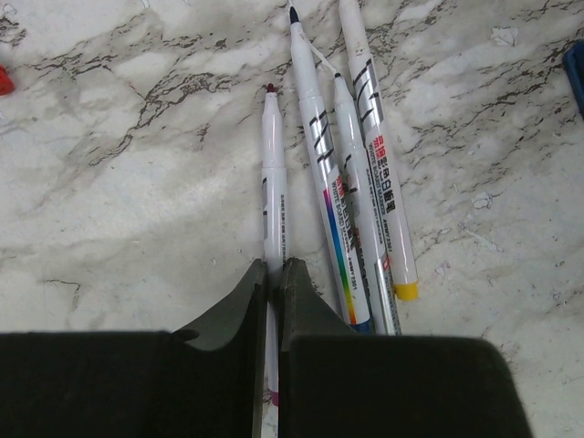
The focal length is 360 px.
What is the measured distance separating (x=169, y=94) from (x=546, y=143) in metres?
0.16

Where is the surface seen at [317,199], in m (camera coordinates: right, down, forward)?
(0.009, -0.010, 0.150)

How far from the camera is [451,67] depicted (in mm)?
147

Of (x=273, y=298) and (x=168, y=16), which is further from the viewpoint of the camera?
(x=168, y=16)

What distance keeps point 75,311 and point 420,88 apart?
173 millimetres

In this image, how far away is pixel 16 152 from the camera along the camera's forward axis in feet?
0.47

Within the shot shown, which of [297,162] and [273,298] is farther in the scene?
[297,162]

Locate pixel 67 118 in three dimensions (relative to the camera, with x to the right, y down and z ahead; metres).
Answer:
(-0.092, -0.043, 0.143)

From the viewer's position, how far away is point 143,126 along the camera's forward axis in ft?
0.47

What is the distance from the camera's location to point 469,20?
0.15 metres

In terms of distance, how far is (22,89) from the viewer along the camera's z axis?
0.14 m

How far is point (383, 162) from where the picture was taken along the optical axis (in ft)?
0.46

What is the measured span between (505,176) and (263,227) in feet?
0.35

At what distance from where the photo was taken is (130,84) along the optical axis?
0.469 feet

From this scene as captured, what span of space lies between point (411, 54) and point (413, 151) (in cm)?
3.9

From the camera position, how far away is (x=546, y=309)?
15.9 centimetres

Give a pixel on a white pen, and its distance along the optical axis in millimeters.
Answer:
(275, 182), 141 millimeters
